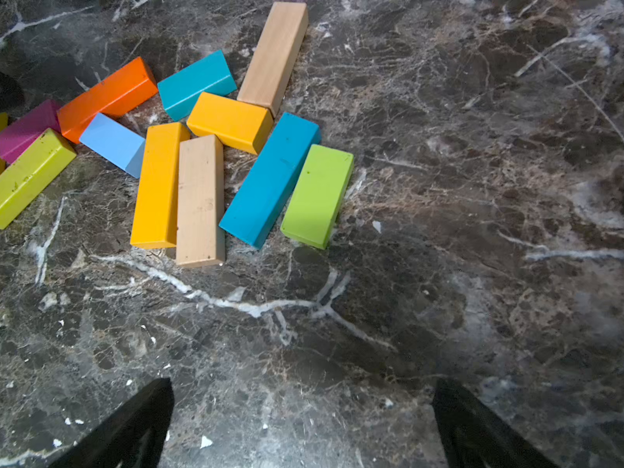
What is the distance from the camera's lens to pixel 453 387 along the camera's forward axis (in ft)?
0.284

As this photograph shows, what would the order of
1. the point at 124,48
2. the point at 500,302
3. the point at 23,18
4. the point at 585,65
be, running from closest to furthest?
1. the point at 500,302
2. the point at 585,65
3. the point at 124,48
4. the point at 23,18

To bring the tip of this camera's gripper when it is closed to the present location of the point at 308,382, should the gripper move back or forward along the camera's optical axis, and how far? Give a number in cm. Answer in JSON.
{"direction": "forward", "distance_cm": 6.2}

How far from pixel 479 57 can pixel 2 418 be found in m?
0.419

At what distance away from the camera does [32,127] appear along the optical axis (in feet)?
0.748

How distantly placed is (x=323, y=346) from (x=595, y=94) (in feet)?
0.746

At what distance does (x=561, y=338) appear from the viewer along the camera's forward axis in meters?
0.145

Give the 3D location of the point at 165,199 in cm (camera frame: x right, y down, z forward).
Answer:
(-10.7, -2.3, 18.6)

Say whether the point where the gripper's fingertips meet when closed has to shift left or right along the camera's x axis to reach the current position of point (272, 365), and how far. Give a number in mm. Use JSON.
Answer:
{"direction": "left", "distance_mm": 22}

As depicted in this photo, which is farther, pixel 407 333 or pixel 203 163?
pixel 203 163

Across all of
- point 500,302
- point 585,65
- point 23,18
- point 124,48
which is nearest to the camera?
point 500,302

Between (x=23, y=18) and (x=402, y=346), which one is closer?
(x=402, y=346)

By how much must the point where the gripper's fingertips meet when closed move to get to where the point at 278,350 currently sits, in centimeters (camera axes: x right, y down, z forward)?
(-1.8, 1.5, 6.9)

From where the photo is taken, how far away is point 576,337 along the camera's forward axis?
0.473 feet

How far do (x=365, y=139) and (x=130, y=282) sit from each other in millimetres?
199

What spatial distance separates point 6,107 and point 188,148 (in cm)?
11.9

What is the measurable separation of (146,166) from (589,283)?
0.292 meters

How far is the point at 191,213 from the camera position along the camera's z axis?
18.1 centimetres

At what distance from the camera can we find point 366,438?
144mm

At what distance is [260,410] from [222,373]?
0.104 feet

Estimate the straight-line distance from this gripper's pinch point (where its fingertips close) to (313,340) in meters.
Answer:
0.068

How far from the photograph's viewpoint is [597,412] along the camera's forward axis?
0.442 feet

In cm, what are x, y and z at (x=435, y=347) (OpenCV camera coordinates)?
(7.0, 6.1, 15.2)

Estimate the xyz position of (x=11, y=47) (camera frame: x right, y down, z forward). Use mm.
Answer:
(-340, -196, 285)

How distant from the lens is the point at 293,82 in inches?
8.45

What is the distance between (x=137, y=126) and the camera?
228 millimetres
